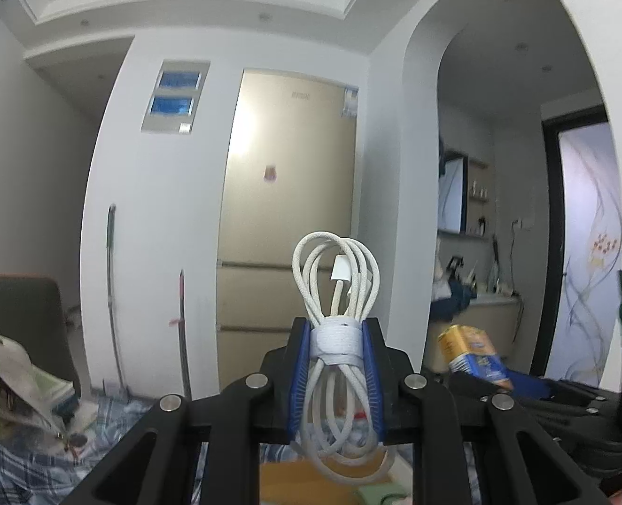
The distance between the camera and the spot at x=277, y=95 comes out to 1.07 metres.
Looking through the camera, the spot at x=253, y=55 is about 1.52 metres away.
In the comparison between the spot at x=469, y=101 and the spot at x=159, y=115, the closer to the camera is the spot at x=159, y=115.
The spot at x=418, y=315 appears at a camera distance of 1.35 metres.
The distance between the lens and the spot at x=137, y=322 is 1.41 metres.
